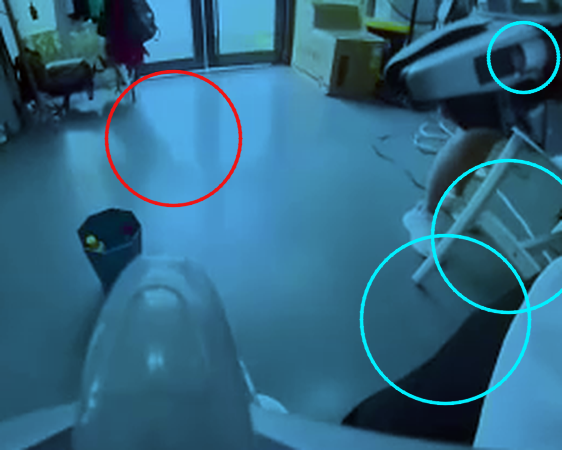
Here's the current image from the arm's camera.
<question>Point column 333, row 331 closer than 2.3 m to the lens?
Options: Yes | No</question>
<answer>Yes</answer>
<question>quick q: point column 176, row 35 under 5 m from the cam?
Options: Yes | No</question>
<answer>Yes</answer>
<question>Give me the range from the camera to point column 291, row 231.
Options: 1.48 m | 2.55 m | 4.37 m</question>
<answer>1.48 m</answer>
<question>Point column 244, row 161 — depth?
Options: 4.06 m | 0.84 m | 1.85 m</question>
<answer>1.85 m</answer>
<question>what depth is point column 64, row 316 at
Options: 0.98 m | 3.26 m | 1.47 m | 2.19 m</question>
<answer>0.98 m</answer>
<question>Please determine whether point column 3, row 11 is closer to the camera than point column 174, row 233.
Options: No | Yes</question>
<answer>No</answer>
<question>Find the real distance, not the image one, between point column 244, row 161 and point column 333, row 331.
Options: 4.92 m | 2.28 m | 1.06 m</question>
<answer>1.06 m</answer>
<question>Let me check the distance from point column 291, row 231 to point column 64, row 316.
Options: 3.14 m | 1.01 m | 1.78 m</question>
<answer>1.01 m</answer>
